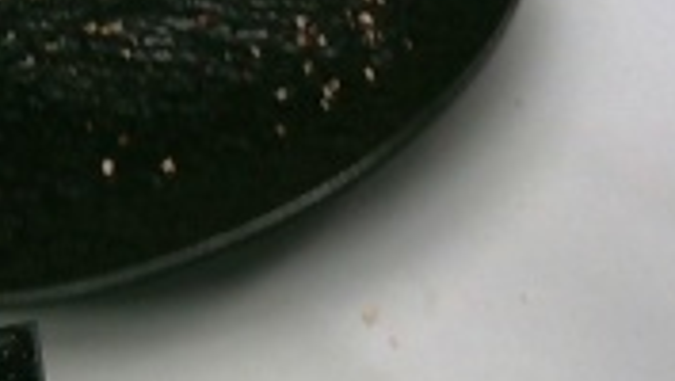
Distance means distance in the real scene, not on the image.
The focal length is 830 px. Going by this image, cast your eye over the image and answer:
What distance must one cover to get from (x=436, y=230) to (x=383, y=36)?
50 mm

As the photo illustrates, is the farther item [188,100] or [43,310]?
[188,100]

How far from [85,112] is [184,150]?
0.03 metres

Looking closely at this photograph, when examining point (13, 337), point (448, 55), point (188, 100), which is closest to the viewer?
point (13, 337)

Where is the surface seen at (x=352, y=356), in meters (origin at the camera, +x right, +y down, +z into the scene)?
(0.003, 0.032, 0.155)

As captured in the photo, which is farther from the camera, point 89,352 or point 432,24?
point 432,24

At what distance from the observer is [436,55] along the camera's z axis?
179mm

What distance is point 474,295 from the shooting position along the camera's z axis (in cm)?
16.0

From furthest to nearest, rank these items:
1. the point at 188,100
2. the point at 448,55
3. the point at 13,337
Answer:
the point at 188,100
the point at 448,55
the point at 13,337

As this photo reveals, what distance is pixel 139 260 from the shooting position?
0.15 metres

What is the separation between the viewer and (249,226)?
0.15 meters

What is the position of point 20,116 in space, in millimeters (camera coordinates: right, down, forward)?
(-76, -18, 207)

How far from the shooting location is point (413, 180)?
0.600 ft

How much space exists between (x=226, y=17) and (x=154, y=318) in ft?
0.29

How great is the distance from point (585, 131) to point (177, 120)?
0.302ft

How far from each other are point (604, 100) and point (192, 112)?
0.310 feet

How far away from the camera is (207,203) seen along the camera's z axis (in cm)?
16.2

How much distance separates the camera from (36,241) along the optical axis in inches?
6.49

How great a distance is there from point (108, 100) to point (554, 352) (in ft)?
0.40

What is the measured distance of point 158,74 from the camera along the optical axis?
0.21 meters

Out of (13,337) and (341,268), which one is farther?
(341,268)

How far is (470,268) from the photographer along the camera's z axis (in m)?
0.16

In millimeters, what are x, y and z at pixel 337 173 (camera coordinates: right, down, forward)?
(0, -3, 157)
